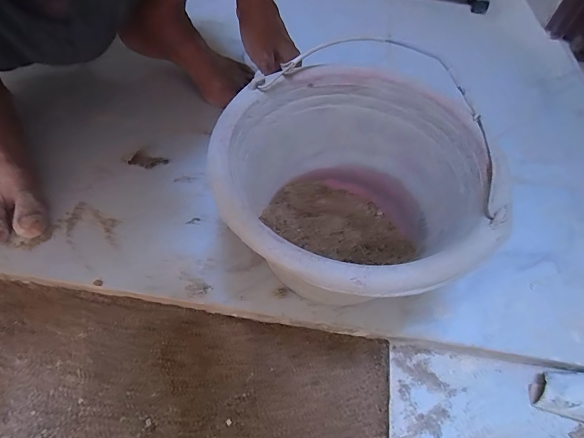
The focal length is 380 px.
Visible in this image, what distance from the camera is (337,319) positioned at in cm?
39.2

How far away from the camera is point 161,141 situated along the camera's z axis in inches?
20.74

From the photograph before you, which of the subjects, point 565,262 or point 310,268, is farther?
point 565,262

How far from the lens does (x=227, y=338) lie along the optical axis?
407 millimetres

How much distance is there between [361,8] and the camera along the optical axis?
85.9cm

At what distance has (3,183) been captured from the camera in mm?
427

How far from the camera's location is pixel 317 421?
36.9 cm

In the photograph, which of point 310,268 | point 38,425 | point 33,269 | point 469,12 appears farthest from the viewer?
point 469,12

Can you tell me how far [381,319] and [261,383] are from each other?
141mm

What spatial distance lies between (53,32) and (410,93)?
1.184 ft

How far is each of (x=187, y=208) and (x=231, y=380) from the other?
0.680ft

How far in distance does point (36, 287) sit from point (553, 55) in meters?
0.970

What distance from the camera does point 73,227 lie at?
17.20 inches

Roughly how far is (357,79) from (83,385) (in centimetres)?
41.7

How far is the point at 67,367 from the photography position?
384 millimetres

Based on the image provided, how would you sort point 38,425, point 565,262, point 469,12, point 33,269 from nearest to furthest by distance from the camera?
point 38,425, point 33,269, point 565,262, point 469,12

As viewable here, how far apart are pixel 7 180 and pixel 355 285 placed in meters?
0.414

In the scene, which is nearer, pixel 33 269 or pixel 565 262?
pixel 33 269

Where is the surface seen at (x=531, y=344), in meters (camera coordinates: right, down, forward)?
(0.251, 0.131, 0.395)

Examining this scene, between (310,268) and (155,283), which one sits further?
(155,283)

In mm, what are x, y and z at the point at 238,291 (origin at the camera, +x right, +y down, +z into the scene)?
(-57, 78, 402)

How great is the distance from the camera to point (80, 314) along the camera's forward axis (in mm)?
413

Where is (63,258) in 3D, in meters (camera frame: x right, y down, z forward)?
(-0.251, 0.043, 0.415)
